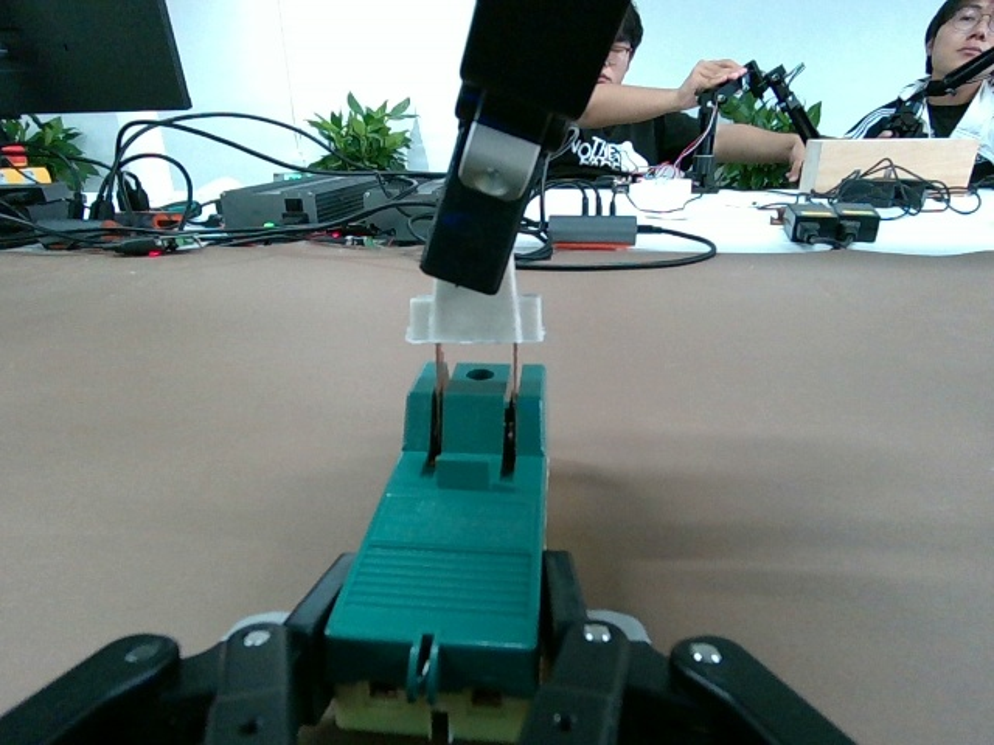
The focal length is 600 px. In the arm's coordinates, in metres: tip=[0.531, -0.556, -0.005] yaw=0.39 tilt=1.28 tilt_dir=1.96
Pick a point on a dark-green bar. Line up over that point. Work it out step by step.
Dark-green bar: at (451, 542)
Where the gripper would land: (463, 606)
Error right in the image ~ 0.000 m
Error up in the image ~ -0.012 m (measured parallel to the ground, though from here the point appears above the landing spot)
Image right, in the arm's axes = (cos(yaw), sin(yaw)) = (cos(0.39), sin(0.39)) = (0.925, 0.380)
Image up, in the arm's axes = (-sin(yaw), cos(yaw)) = (-0.380, 0.925)
Move = error right * image right + error up * image up = 0.000 * (0.925, 0.380) + (-0.012) * (-0.380, 0.925) = (0.005, -0.011) m
Goal = tip + move = (0.531, -0.556) + (0.005, -0.011) = (0.536, -0.567) m
Distance to move = sqrt(0.005**2 + (-0.011)**2) = 0.012 m
Lined up already (within 0.02 m)? 0.012 < 0.02, so yes
